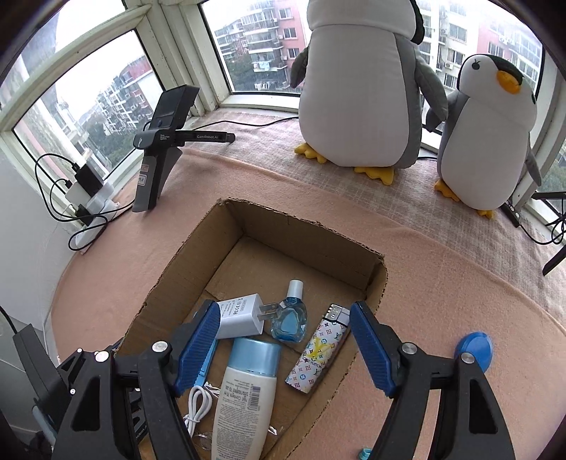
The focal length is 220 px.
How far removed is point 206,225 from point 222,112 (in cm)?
41.0

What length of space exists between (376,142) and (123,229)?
42.6 centimetres

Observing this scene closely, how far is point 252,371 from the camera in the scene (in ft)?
0.503

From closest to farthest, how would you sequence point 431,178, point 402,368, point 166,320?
point 402,368, point 166,320, point 431,178

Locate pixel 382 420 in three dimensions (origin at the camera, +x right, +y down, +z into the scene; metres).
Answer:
(0.091, 0.161, 0.136)

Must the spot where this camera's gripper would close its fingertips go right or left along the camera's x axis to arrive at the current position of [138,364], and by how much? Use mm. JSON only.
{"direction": "left", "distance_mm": 54}

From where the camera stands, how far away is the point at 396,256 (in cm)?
21.2

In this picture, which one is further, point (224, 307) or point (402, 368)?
point (224, 307)

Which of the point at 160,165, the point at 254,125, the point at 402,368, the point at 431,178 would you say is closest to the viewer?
the point at 402,368

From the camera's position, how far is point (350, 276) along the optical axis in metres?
0.195

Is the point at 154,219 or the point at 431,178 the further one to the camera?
the point at 154,219

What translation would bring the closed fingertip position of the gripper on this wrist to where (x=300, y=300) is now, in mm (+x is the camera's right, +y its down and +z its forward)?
(13, 13, 62)

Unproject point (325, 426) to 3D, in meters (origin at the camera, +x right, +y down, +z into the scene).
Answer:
(0.038, 0.165, 0.144)

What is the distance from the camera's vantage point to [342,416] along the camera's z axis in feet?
0.482

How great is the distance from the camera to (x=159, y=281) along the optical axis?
17.6 cm

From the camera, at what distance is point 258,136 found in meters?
0.366

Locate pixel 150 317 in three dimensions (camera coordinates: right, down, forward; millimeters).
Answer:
(-131, 71, 175)

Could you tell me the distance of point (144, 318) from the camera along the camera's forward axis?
16.9cm

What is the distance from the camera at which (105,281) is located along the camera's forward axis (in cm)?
27.0

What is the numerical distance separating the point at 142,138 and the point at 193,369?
1.144 feet

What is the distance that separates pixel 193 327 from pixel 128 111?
0.563m

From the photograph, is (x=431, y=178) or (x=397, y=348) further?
(x=431, y=178)

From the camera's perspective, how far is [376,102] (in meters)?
0.190

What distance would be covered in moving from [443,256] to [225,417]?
0.269 metres

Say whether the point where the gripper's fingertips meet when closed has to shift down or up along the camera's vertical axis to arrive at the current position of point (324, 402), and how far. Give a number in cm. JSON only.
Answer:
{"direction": "down", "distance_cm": 6.4}

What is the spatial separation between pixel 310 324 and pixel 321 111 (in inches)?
9.65

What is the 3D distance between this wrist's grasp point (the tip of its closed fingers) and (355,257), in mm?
74
